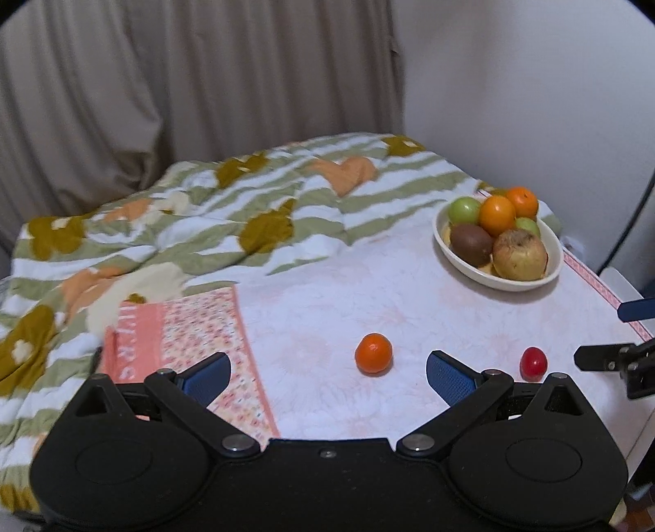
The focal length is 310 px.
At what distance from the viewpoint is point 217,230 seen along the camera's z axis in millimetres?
784

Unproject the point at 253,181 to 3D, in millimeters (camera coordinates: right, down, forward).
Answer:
(-261, -361, 999)

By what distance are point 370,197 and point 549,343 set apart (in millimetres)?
700

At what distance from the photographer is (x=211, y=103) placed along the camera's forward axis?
1.10 metres

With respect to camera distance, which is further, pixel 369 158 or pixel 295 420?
pixel 369 158

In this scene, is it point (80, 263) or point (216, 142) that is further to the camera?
point (216, 142)

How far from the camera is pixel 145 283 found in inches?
25.27

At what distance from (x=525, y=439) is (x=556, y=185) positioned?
3.372 ft

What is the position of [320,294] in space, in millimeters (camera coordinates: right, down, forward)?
(-10, 11, 369)

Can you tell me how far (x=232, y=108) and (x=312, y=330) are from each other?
124.0 centimetres

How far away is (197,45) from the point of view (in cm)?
87.8

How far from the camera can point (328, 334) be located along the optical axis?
327 millimetres

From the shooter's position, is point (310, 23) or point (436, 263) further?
point (310, 23)

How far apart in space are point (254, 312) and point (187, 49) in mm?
1207

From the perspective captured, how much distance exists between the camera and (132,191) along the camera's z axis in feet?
3.61

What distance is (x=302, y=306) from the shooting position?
0.36 metres

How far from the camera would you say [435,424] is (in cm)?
6.9

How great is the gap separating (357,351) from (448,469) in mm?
230

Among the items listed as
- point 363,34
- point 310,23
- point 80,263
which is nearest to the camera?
point 80,263

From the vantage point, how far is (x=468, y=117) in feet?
3.14

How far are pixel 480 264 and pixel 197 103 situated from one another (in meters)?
1.26

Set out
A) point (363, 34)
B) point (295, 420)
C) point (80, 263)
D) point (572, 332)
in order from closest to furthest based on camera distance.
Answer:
point (295, 420), point (572, 332), point (80, 263), point (363, 34)

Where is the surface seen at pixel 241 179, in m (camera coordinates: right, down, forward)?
(-0.316, -0.383, 1.034)
